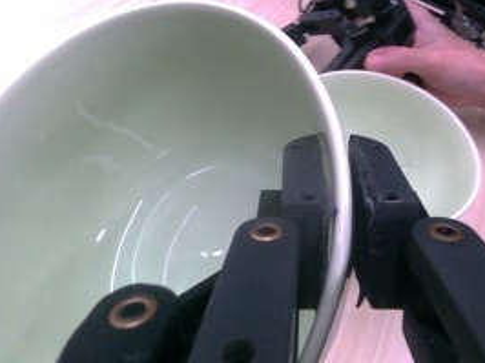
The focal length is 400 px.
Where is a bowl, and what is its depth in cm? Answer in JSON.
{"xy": [391, 112], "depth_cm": 28.2}
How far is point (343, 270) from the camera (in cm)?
7.8
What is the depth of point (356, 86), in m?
0.27
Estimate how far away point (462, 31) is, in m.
0.43
